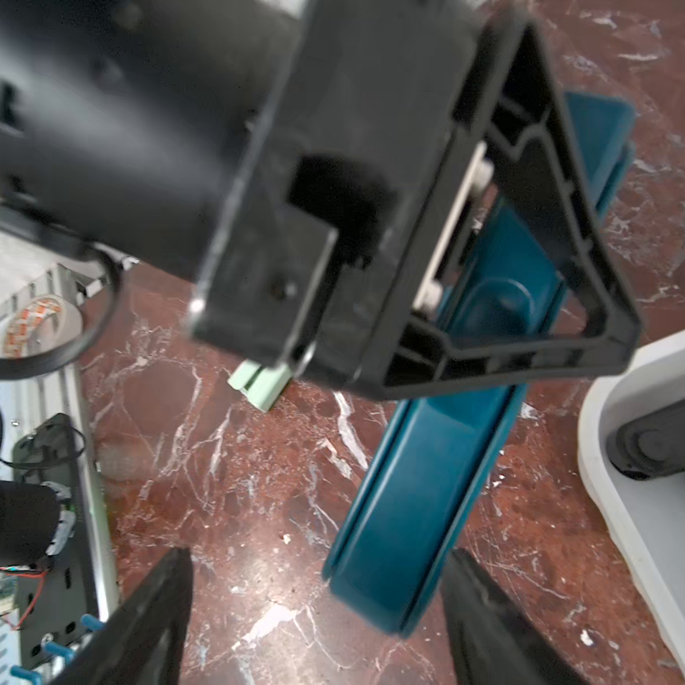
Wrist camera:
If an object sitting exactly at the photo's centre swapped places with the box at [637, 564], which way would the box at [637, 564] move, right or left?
left
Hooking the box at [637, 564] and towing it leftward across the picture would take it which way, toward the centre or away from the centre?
toward the centre
